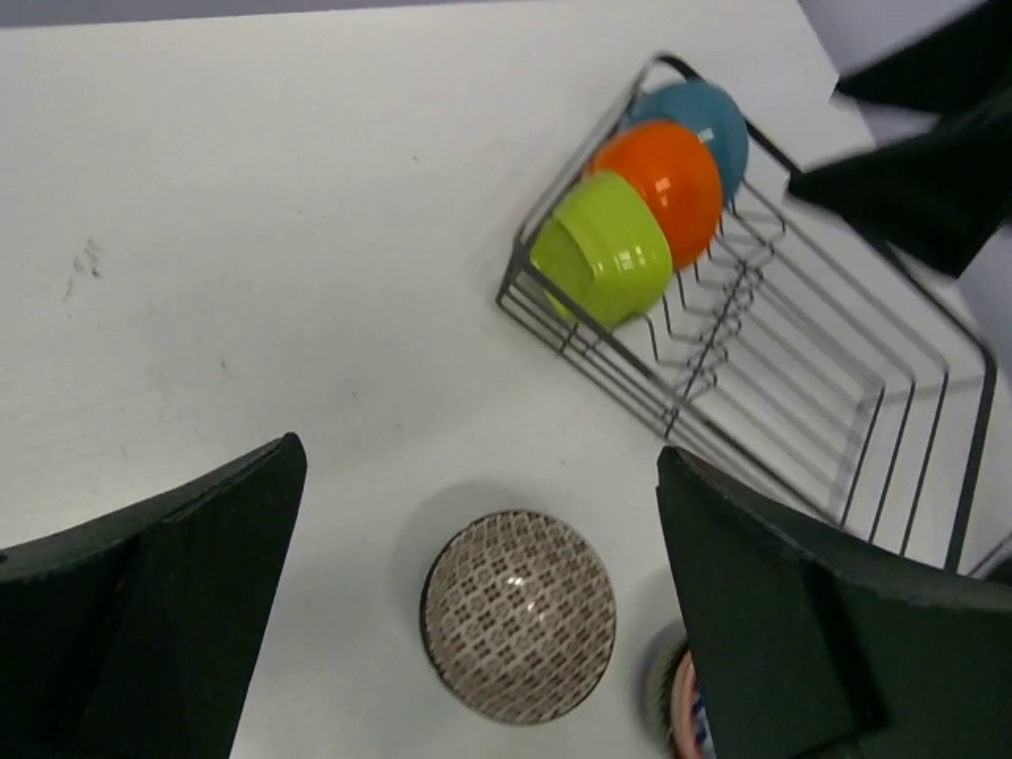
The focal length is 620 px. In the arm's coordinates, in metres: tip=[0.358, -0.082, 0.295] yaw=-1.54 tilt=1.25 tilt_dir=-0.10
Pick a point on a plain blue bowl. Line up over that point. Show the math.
Plain blue bowl: at (701, 106)
Where the gripper would land: (330, 546)
Error right in the picture: about 0.215 m
Error up in the picture: about 0.314 m
Picture right, in the arm's axes = (cos(yaw), sin(yaw)) = (cos(-1.54), sin(-1.54)) = (0.031, -1.000)
Picture up, in the arm's axes = (-sin(yaw), cos(yaw)) = (1.000, 0.031)
Move = error right * picture right + error up * picture up = 0.215 * (0.031, -1.000) + 0.314 * (1.000, 0.031) = (0.321, -0.205) m
Target = tip + move = (0.358, -0.082) + (0.321, -0.205) = (0.679, -0.287) m
Distance to move = sqrt(0.321^2 + (-0.205)^2) = 0.381 m
Lined up already (within 0.02 m)? 0.381 >= 0.02, so no
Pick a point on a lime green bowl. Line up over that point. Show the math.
Lime green bowl: at (598, 245)
Where the gripper would land: (330, 546)
Error right in the picture: about 0.135 m
Error up in the picture: about 0.186 m
Picture right, in the arm's axes = (cos(yaw), sin(yaw)) = (cos(-1.54), sin(-1.54)) = (0.031, -1.000)
Picture up, in the arm's axes = (-sin(yaw), cos(yaw)) = (1.000, 0.031)
Move = error right * picture right + error up * picture up = 0.135 * (0.031, -1.000) + 0.186 * (1.000, 0.031) = (0.190, -0.129) m
Target = tip + move = (0.358, -0.082) + (0.190, -0.129) = (0.548, -0.211) m
Distance to move = sqrt(0.190^2 + (-0.129)^2) = 0.230 m
Lined up already (within 0.02 m)? 0.230 >= 0.02, so no
